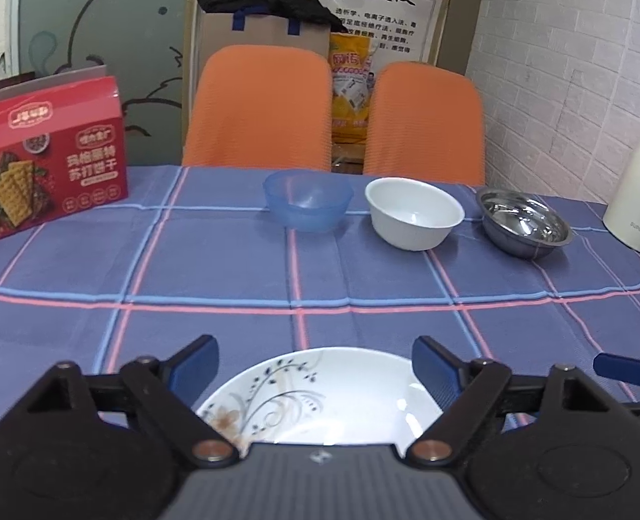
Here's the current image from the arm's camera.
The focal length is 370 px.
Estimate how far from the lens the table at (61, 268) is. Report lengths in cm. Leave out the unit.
31
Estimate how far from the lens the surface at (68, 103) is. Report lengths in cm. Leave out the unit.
33
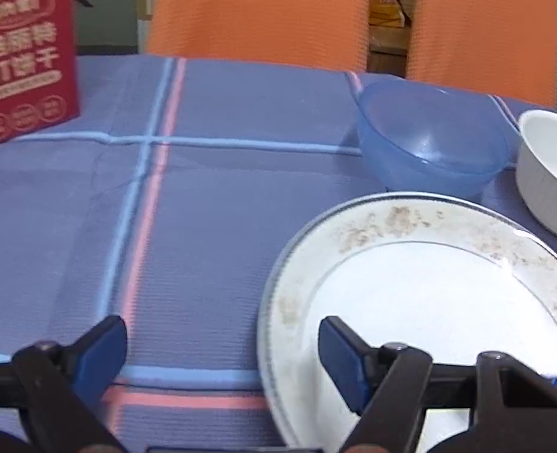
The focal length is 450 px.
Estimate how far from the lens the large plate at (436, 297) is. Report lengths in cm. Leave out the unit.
20
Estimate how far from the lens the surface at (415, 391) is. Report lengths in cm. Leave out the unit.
8
